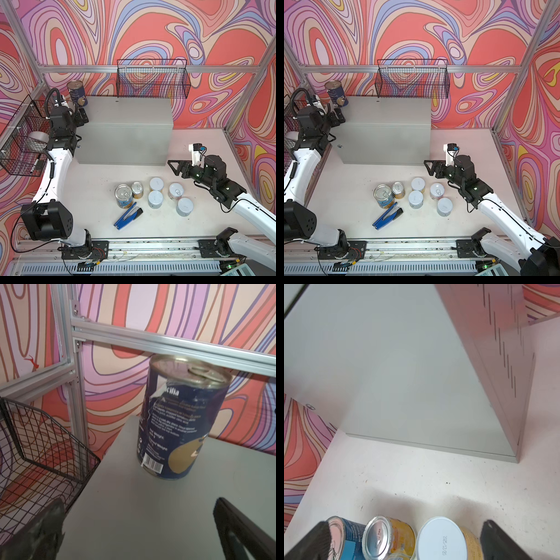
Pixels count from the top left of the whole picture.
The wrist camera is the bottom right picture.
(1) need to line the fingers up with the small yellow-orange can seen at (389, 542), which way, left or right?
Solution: left
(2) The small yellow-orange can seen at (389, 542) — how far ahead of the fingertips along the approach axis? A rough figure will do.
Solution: 115 millimetres
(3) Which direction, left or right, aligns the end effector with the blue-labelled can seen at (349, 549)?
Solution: left
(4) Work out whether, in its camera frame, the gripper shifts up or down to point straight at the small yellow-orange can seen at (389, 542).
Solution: down
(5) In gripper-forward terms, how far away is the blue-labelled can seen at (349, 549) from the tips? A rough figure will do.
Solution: 117 millimetres
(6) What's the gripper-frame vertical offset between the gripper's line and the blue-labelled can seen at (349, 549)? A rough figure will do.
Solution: down 205 millimetres
